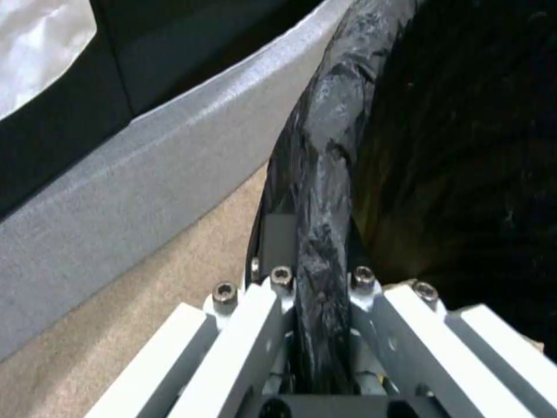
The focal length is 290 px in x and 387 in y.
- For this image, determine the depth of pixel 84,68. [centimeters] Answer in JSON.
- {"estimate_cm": 30.5}
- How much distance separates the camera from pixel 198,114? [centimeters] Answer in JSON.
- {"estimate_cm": 42.1}
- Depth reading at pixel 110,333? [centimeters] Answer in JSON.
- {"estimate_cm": 42.9}
